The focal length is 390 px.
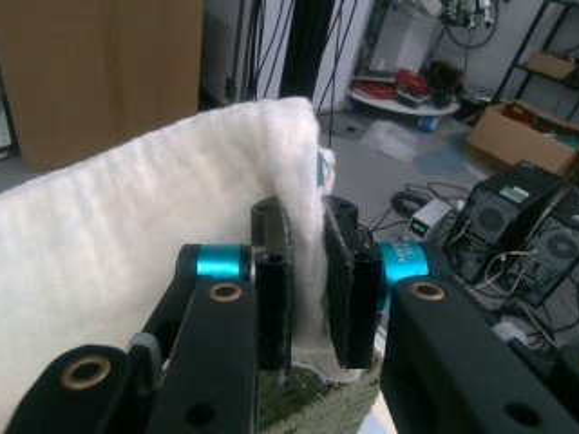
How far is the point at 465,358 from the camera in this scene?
5.6cm

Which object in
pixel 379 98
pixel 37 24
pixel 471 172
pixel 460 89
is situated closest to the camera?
pixel 37 24

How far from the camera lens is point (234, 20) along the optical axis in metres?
1.88

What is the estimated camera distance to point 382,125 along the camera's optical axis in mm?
2442

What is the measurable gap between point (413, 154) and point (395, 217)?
27.48 inches

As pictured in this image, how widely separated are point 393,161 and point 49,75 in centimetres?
168.8

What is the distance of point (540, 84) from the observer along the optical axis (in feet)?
8.98

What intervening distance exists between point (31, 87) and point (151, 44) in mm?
479

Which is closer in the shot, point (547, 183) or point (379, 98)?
point (547, 183)

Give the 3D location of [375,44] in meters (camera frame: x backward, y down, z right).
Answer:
(-2.712, -1.174, 0.578)

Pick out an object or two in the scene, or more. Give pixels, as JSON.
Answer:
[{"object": "towel", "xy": [84, 272]}]

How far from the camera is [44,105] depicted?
4.709ft

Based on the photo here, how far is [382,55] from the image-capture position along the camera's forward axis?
2737 millimetres

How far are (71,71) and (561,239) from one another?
5.961 ft

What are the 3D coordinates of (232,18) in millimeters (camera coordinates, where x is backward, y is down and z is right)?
(-1883, -961, -278)

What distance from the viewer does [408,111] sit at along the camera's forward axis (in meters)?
2.50

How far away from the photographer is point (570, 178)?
213.6 centimetres

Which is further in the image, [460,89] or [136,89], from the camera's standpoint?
[460,89]
